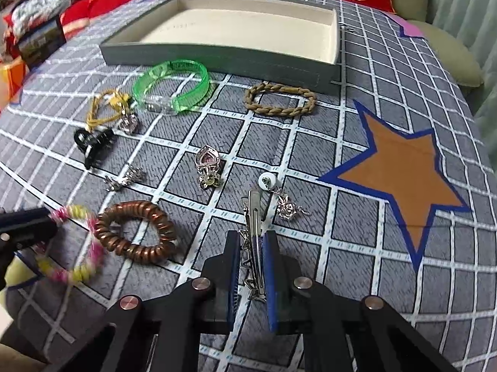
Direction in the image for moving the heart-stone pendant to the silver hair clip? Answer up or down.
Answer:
down
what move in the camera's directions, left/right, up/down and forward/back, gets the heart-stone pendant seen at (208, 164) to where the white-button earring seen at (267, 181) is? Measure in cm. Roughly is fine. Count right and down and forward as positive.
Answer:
[4, 1, -1]
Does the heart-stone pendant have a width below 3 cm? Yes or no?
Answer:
yes
